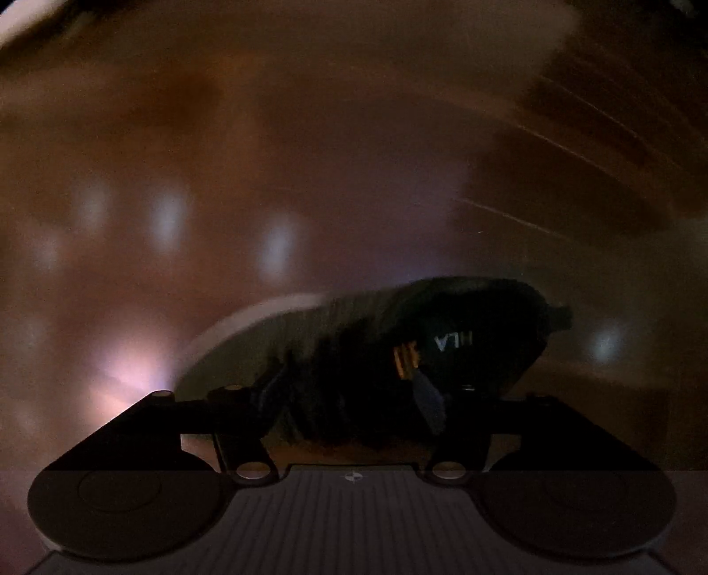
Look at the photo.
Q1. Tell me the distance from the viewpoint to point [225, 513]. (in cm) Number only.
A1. 4.7

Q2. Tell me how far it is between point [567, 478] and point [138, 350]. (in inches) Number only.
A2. 10.3

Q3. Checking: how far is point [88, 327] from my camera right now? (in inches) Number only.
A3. 8.3

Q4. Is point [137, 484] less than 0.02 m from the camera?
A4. No

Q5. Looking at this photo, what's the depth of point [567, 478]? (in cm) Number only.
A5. 5.2

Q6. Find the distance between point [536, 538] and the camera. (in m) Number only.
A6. 0.038

